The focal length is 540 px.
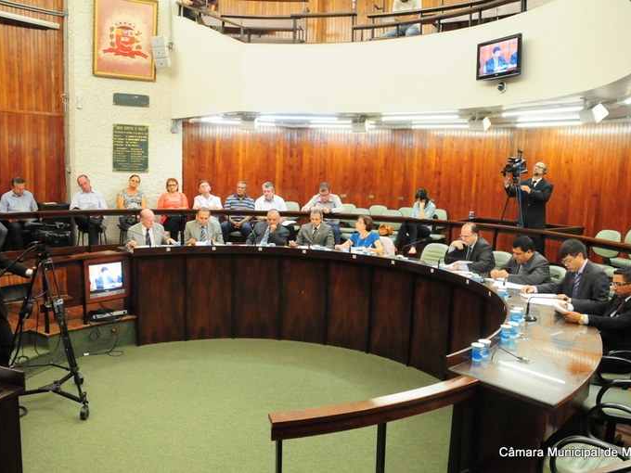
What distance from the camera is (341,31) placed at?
11.1 metres

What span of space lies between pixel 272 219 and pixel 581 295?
12.4 ft

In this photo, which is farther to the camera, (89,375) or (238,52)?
(238,52)

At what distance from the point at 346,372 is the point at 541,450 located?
314 centimetres

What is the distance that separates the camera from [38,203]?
8.62 meters

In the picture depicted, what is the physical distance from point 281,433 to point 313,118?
308 inches

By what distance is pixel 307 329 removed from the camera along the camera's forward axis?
21.5 feet

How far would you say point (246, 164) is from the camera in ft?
36.4

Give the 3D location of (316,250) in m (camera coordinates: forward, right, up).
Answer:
(6.39, 0.02, -0.17)

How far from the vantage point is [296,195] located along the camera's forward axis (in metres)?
11.4

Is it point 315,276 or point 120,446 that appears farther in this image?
point 315,276

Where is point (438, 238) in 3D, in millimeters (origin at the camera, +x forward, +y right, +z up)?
(8608, 1974, -38)

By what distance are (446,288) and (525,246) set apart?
2.88ft

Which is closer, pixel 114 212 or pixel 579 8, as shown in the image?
pixel 579 8

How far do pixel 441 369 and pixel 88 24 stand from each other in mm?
7444

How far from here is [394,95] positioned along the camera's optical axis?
8.04 meters

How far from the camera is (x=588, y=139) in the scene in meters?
9.05

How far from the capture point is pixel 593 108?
666cm

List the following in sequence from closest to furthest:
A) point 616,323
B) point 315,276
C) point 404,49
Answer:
point 616,323 < point 315,276 < point 404,49

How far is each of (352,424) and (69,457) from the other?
8.59ft

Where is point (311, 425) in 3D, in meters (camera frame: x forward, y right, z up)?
(2.07, -0.02, -0.73)

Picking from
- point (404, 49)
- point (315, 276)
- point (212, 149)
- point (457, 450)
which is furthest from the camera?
point (212, 149)

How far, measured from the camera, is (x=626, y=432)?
10.6ft
